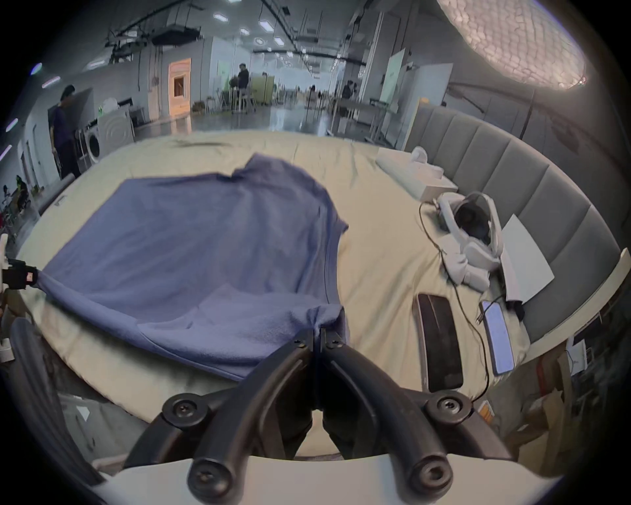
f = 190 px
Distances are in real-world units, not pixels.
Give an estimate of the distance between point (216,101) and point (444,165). 6811 mm.
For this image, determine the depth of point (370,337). 217 mm.
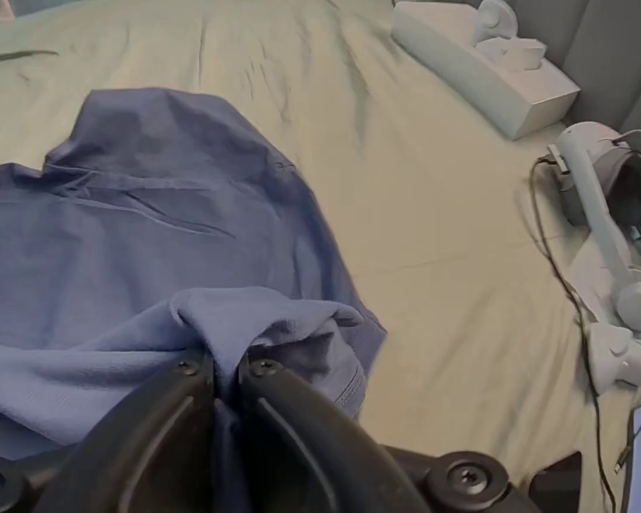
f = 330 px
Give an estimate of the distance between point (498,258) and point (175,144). 310 mm.
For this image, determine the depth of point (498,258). 290 mm.
